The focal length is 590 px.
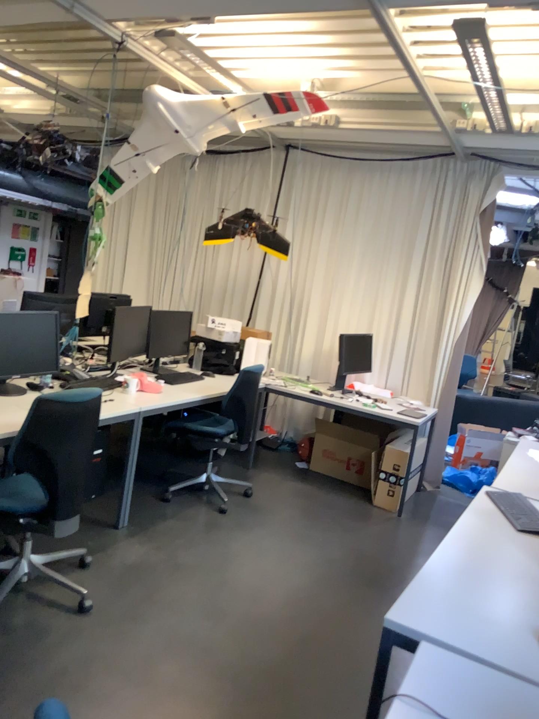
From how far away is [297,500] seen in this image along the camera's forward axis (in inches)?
174

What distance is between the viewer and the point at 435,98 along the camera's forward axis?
168 inches

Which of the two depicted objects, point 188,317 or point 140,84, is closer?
point 140,84

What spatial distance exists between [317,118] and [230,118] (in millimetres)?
659

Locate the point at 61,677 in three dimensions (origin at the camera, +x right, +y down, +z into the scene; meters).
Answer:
(-0.77, 1.18, 2.19)

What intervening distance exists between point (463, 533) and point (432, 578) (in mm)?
481

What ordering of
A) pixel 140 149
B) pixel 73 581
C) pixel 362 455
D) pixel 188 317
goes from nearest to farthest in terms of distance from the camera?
1. pixel 73 581
2. pixel 140 149
3. pixel 188 317
4. pixel 362 455

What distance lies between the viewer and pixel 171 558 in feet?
10.5

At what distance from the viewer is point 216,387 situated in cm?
425

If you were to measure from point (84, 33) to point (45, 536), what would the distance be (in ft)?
9.46

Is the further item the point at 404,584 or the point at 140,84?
the point at 140,84

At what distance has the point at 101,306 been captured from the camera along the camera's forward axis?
3869 millimetres

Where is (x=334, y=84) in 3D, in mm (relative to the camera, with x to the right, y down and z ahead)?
(487, -2100, 4574)

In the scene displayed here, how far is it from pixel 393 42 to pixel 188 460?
334cm

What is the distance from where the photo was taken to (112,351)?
3932 mm

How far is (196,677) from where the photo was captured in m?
2.30

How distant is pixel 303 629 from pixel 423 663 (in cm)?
144

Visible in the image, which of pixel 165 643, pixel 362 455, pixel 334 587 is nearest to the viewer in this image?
pixel 165 643

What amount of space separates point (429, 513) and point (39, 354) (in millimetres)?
3052

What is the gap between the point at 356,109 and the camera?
467 cm

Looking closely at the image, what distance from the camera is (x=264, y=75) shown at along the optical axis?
4551 millimetres

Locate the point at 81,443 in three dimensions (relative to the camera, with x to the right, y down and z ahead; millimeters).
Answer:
(-819, 373, 2572)

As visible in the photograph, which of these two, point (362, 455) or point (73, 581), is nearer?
point (73, 581)
